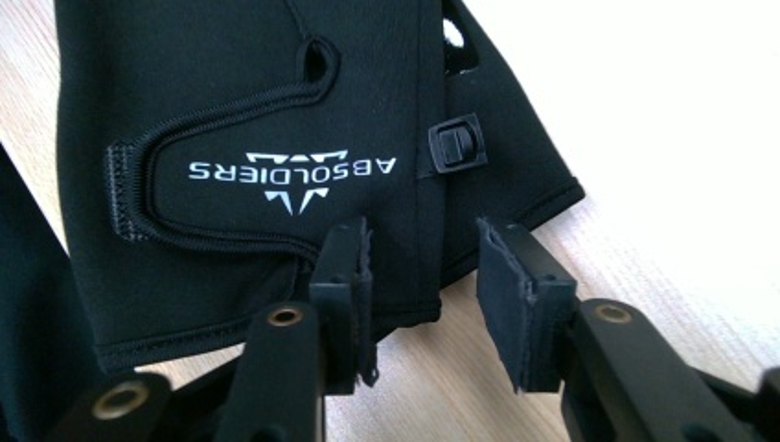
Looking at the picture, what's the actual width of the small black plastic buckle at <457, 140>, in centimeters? 1.3
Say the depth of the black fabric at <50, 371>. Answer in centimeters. 14.7
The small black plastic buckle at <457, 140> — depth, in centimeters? 9.4
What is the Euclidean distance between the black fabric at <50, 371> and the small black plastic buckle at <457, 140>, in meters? 0.168
